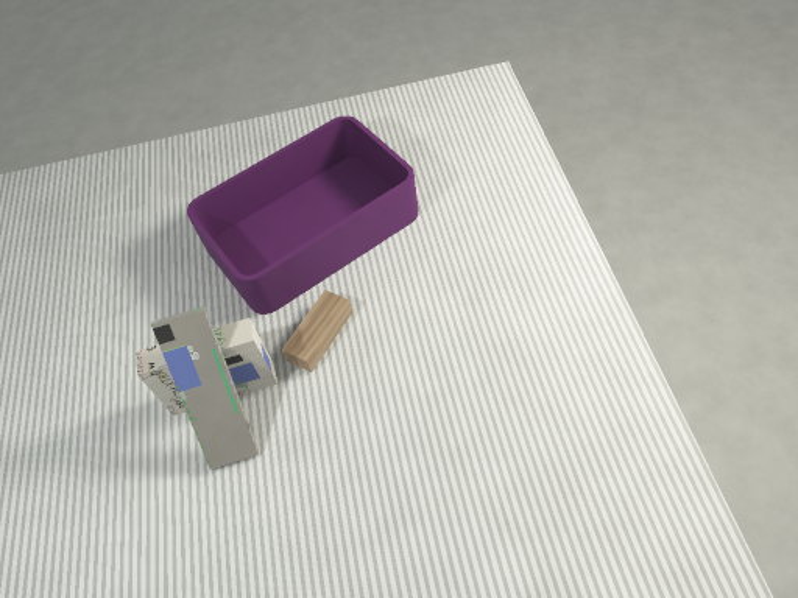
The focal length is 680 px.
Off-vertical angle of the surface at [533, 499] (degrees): 90
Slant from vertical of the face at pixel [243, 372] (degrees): 0
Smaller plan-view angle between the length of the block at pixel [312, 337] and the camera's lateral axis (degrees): 61
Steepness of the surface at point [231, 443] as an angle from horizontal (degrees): 54
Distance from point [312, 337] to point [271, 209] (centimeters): 26.5
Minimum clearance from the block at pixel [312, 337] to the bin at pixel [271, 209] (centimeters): 3.6
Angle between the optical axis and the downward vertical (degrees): 35
